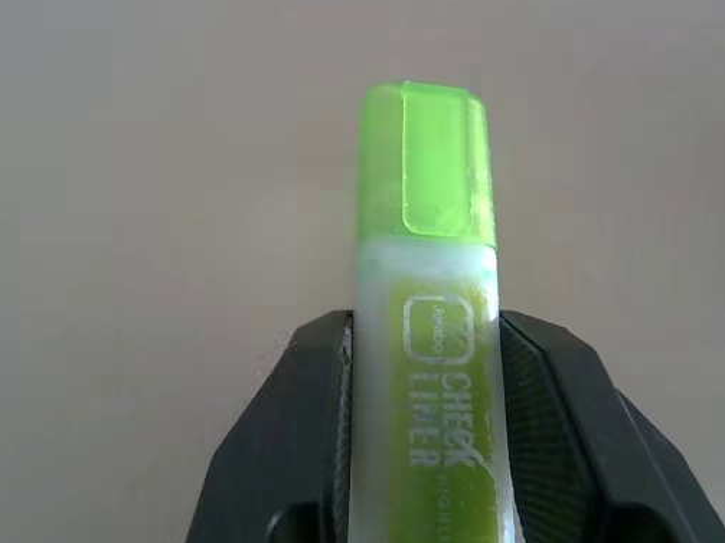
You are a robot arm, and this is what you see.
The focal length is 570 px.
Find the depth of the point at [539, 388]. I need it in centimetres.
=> approx. 7.0 centimetres
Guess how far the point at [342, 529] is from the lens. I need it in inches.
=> approx. 2.5 inches
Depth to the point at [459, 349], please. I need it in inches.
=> approx. 3.3 inches
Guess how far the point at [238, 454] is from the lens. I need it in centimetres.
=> approx. 6.2 centimetres
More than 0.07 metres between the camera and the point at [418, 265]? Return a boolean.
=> true
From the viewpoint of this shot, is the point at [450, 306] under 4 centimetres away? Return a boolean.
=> false
